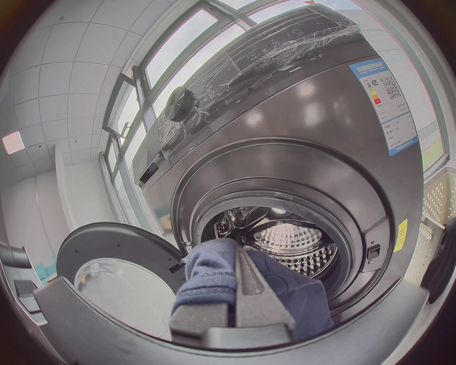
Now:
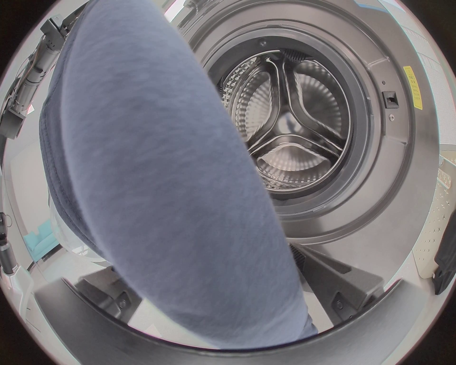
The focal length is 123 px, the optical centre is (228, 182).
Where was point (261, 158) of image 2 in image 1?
[258, 233]
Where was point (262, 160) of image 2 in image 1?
[259, 235]
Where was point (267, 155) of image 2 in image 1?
[263, 232]
